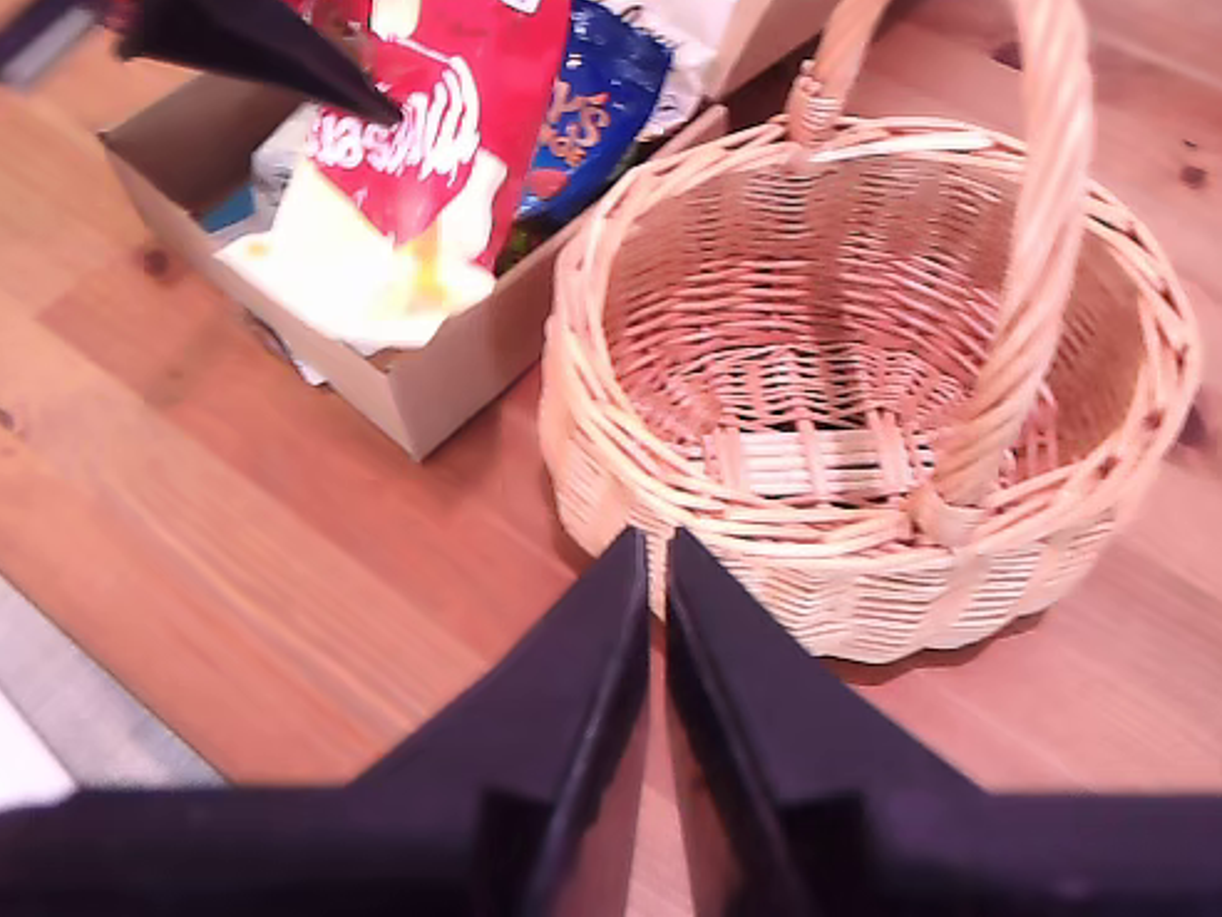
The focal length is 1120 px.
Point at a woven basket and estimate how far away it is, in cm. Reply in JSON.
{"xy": [887, 356], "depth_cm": 48.5}
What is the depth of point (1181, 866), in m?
0.052
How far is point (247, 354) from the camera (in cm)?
51.4
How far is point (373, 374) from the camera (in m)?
0.429
